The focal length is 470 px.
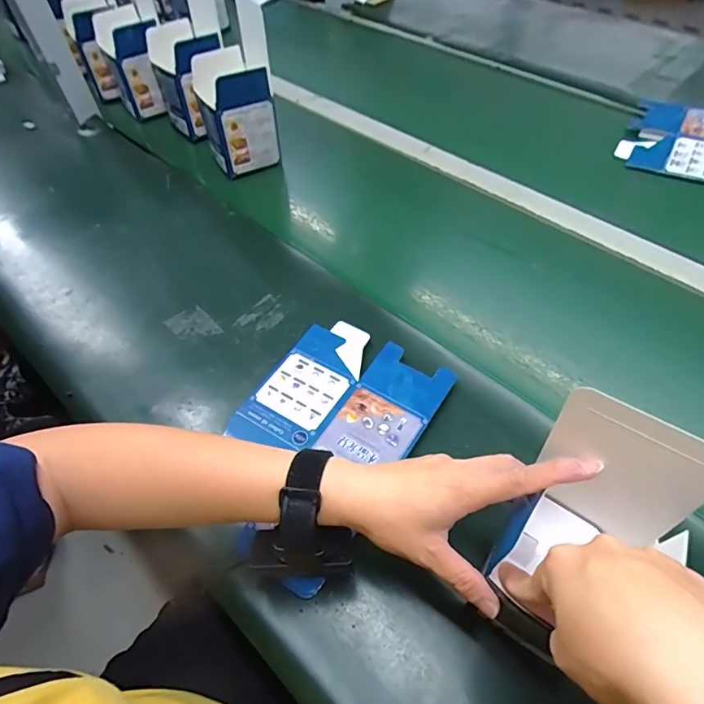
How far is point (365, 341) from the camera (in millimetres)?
489

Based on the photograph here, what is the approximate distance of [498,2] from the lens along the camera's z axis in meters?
0.960

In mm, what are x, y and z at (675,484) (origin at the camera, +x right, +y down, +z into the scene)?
(169, 71, 240)

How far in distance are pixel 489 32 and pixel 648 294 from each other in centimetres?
60.2

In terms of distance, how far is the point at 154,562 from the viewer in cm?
105.9

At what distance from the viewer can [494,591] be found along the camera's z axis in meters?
0.273

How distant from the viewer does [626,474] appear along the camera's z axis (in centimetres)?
26.0

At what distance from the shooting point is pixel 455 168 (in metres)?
0.679

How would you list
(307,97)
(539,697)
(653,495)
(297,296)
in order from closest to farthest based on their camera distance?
(653,495)
(539,697)
(297,296)
(307,97)

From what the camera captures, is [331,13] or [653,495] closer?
[653,495]

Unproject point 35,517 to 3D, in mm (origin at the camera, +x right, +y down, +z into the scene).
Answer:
(-181, 96, 254)

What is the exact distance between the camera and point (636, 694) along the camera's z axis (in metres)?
0.148

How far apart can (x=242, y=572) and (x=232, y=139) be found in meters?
0.544

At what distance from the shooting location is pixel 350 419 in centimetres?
43.1

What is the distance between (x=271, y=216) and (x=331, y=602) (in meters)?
0.537

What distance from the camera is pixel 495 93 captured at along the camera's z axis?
31.28 inches

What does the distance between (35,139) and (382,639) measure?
92.8 centimetres

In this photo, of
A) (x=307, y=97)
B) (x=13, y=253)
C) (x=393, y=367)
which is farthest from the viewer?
(x=307, y=97)

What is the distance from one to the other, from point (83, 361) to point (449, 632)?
44.5cm

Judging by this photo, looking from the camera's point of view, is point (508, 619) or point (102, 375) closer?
point (508, 619)

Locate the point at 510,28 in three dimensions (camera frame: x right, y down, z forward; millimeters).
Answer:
(270, -540, 882)

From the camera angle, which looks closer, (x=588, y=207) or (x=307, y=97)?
(x=588, y=207)

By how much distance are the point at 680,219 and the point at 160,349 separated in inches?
24.84
